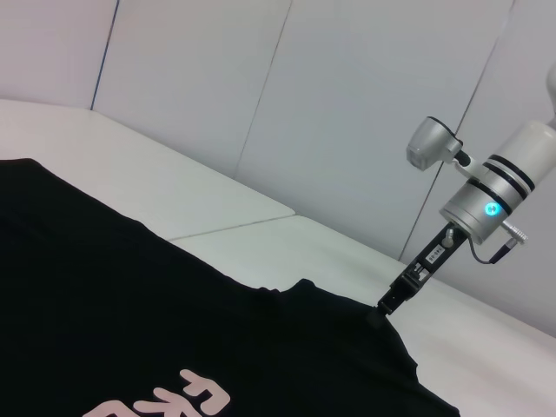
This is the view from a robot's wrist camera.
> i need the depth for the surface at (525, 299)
87.3 cm.
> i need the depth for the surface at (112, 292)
48.9 cm.
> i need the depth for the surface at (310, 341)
52.6 cm.
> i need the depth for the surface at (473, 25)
85.0 cm.
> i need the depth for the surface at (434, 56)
87.8 cm.
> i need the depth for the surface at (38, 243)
53.1 cm.
